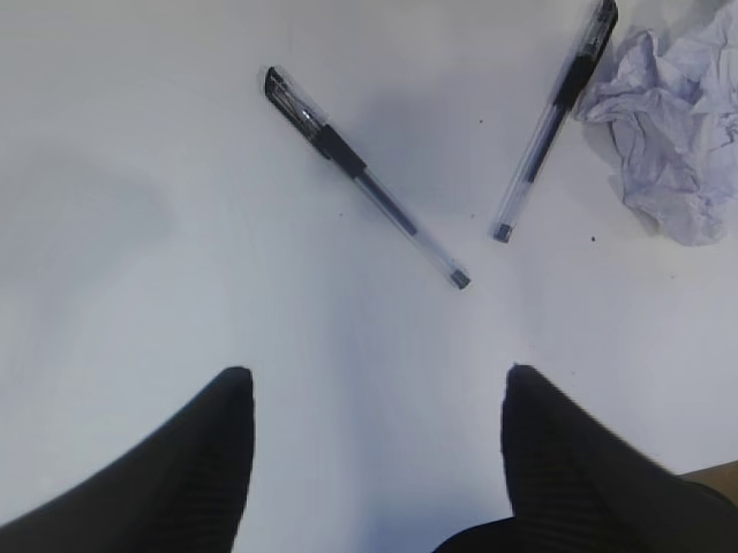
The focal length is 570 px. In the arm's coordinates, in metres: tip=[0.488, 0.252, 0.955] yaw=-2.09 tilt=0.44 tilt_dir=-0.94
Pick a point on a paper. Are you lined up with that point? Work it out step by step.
Paper: pixel (670, 104)
Spot straight below the gripper: (310, 328)
Error right in the picture ≈ 0.172 m
Error up in the picture ≈ 0.114 m
Picture right, in the arm's axes = (cos(yaw), sin(yaw)) = (cos(-2.09), sin(-2.09)) = (-0.496, -0.868)
Picture up, in the arm's axes = (-sin(yaw), cos(yaw)) = (0.868, -0.496)
Move = error right × picture right + error up × picture up = 0.172 × (-0.496, -0.868) + 0.114 × (0.868, -0.496) = (0.014, -0.206) m
Goal = tip + move = (0.488, 0.252) + (0.014, -0.206) = (0.502, 0.046) m
Distance to move = √(0.014² + (-0.206)²) = 0.206 m
Lined up (within 0.02 m)? 0.206 ≥ 0.02, so no
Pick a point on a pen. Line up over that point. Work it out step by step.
Pen: pixel (283, 91)
Spot straight below the gripper: (310, 328)
Error right in the picture ≈ -0.016 m
Error up in the picture ≈ 0.121 m
Picture right, in the arm's axes = (cos(yaw), sin(yaw)) = (cos(-2.09), sin(-2.09)) = (-0.496, -0.868)
Picture up, in the arm's axes = (-sin(yaw), cos(yaw)) = (0.868, -0.496)
Move = error right × picture right + error up × picture up = -0.016 × (-0.496, -0.868) + 0.121 × (0.868, -0.496) = (0.113, -0.046) m
Goal = tip + move = (0.488, 0.252) + (0.113, -0.046) = (0.601, 0.206) m
Distance to move = √(0.113² + (-0.046)²) = 0.122 m
Lined up already (within 0.02 m)? 0.122 ≥ 0.02, so no
